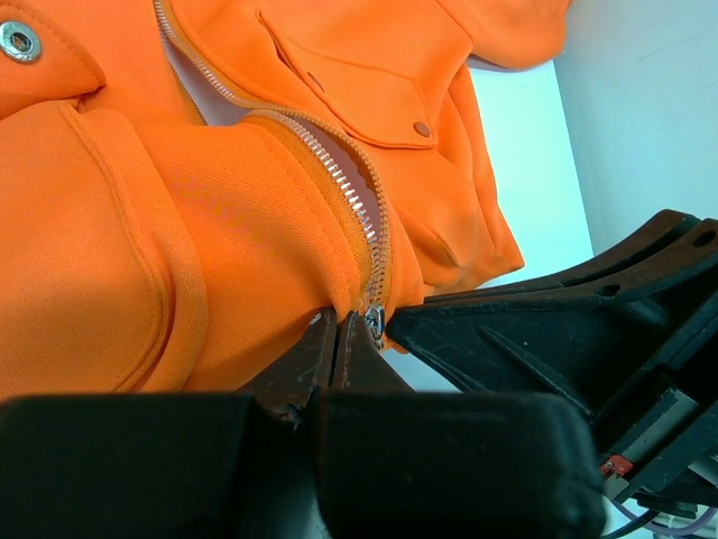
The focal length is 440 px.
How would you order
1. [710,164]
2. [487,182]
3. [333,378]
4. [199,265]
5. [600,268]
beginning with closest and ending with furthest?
[333,378]
[199,265]
[600,268]
[487,182]
[710,164]

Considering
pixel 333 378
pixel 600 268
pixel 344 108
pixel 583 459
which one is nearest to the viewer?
pixel 583 459

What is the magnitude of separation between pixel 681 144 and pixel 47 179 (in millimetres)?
717

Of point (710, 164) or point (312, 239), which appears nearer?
point (312, 239)

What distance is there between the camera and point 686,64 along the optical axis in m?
0.575

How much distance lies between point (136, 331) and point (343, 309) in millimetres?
64

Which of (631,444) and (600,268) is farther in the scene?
(600,268)

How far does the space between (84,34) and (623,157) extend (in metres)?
0.682

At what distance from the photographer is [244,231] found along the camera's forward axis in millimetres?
142

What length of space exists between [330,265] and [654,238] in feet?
0.408

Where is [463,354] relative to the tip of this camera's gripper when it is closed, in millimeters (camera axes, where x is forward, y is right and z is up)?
(20, 46, -14)

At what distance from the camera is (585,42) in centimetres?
65.9

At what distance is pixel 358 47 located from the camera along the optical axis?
1.097ft

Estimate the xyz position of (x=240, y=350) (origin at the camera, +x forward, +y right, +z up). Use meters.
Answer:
(0.144, -0.039, -0.025)

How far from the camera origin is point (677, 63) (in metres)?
0.582

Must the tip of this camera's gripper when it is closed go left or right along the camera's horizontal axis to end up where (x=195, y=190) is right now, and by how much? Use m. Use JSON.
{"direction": "left", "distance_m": 0.046}

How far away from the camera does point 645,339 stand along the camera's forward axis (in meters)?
0.148

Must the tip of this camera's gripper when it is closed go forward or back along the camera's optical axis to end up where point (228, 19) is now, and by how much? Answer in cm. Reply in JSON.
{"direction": "forward", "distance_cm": 10.0}

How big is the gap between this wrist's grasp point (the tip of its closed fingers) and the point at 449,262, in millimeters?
188

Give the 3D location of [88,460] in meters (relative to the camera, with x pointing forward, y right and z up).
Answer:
(0.031, -0.019, -0.013)

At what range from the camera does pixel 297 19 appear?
0.294 metres

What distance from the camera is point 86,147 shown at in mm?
142

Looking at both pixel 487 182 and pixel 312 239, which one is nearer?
pixel 312 239

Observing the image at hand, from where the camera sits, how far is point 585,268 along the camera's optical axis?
6.92 inches

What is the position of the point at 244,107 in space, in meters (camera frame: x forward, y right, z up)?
(0.239, -0.063, 0.091)

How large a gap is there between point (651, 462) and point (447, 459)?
151mm

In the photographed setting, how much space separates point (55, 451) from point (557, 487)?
0.035m
